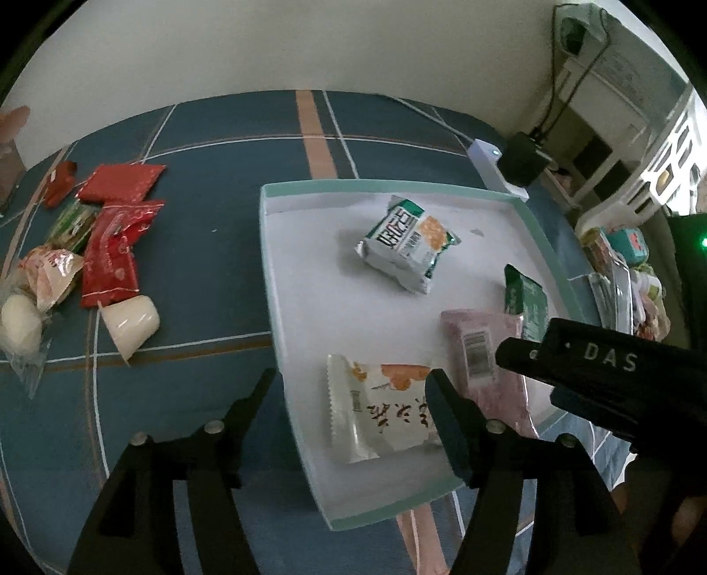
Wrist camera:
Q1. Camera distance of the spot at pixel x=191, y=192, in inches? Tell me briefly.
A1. From the viewpoint of this photo, the spot at pixel x=191, y=192 is 8.0 in away.

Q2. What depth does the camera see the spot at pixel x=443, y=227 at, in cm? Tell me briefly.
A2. Along the camera's viewing axis, the spot at pixel x=443, y=227 is 20.8 cm out.

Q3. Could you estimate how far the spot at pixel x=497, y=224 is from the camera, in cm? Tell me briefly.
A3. In this image, the depth of the spot at pixel x=497, y=224 is roughly 27.4 cm.

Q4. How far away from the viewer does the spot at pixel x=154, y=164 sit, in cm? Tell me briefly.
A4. In camera coordinates, the spot at pixel x=154, y=164 has a depth of 20.8 cm.

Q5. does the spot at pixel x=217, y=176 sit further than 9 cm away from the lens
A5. Yes

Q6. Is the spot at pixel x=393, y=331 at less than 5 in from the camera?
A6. No

